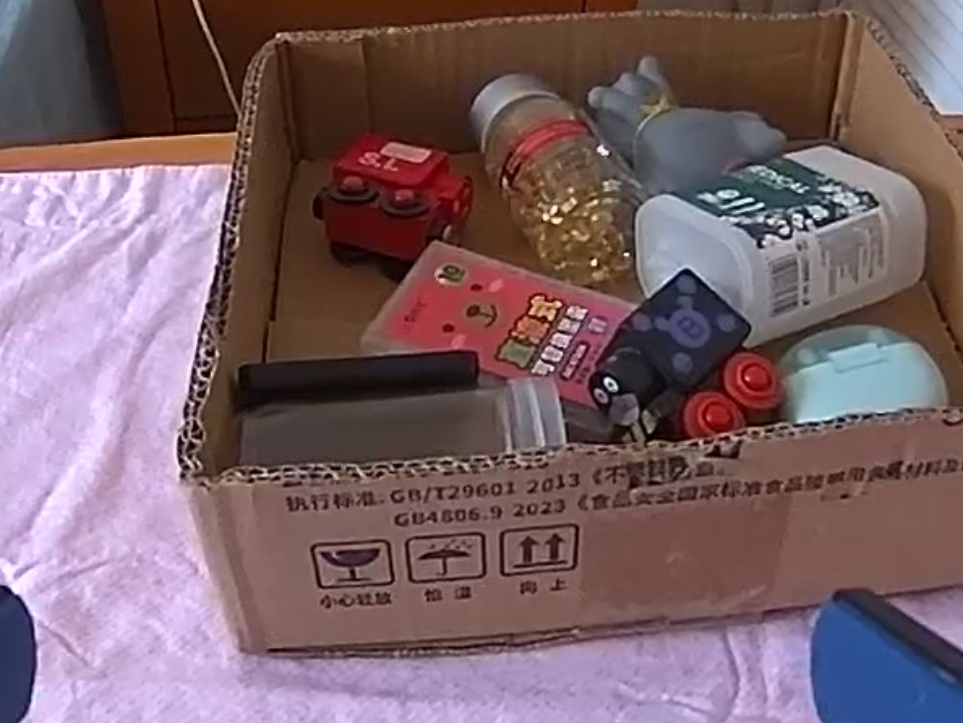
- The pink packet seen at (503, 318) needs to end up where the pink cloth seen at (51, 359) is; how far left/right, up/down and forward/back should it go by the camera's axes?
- Left by 0.167 metres, then down by 0.016 metres, then forward by 0.039 metres.
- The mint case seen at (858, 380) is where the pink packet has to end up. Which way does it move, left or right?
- Right.
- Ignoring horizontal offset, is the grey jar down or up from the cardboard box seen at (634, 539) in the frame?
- Up.
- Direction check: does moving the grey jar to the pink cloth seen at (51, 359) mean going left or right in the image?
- Left.
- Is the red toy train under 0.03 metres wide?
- No.
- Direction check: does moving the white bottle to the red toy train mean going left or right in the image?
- Left.
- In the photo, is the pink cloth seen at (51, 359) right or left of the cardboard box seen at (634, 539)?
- Left.
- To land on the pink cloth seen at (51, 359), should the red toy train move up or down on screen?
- Down.
